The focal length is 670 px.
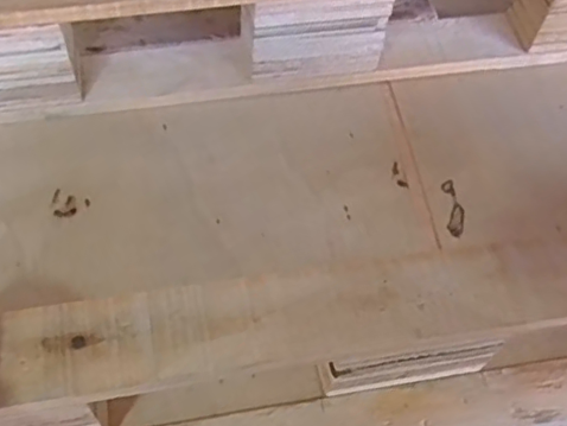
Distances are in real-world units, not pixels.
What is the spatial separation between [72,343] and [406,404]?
0.234m

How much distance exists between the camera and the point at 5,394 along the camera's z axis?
361 millimetres

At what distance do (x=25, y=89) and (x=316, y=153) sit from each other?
253mm

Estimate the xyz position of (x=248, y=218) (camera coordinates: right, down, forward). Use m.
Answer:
(-0.030, 0.006, 0.561)

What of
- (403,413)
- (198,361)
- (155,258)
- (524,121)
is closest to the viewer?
(198,361)

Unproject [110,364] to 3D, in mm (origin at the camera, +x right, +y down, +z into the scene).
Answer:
(-99, 87, 376)

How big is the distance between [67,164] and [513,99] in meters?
0.416

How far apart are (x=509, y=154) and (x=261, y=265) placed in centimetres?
25.7

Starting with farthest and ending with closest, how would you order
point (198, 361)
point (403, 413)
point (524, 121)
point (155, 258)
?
1. point (524, 121)
2. point (155, 258)
3. point (403, 413)
4. point (198, 361)

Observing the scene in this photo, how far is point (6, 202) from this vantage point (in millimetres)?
549

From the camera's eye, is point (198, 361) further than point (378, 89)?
No

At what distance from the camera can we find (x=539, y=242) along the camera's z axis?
445 millimetres

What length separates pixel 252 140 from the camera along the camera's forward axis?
601mm

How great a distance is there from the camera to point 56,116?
59.4cm

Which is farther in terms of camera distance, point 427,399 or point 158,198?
point 158,198

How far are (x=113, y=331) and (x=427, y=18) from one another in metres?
0.453

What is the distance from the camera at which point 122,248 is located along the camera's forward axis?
0.538 metres

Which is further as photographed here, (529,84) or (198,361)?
(529,84)

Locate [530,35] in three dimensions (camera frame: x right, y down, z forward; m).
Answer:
(0.230, -0.164, 0.643)

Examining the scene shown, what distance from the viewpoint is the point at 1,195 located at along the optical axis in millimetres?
551

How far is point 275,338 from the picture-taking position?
39.8cm

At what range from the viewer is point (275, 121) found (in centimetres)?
61.2

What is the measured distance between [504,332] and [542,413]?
0.098 meters
